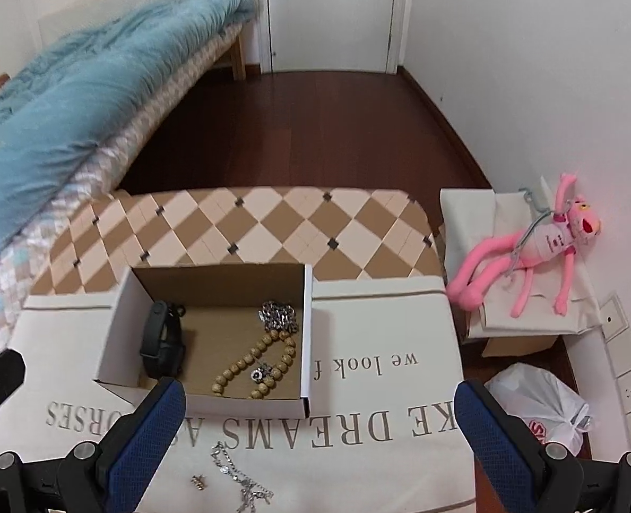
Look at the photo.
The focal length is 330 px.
> Based on this photo, what's the distance between pixel (496,438) and the open cardboard box at (120,330)?
about 298 millimeters
> Based on this photo, what's the distance between the pink plush toy at (529,256) and the white plastic bag at (542,407)?
about 352 millimeters
> Based on this photo, what's the distance between the checkered table at (269,224) and pixel (323,366)?
about 199 millimeters
